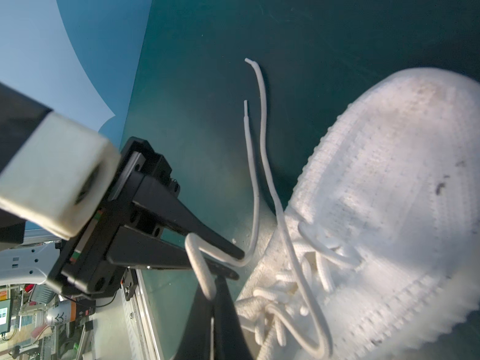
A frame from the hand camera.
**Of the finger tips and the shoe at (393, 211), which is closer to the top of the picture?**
the shoe at (393, 211)

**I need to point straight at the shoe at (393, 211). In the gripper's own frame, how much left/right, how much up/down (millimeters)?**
91 mm to the right; 24 mm up

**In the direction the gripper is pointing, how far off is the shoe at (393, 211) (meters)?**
roughly 0.019 m

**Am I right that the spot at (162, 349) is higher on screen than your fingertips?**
no

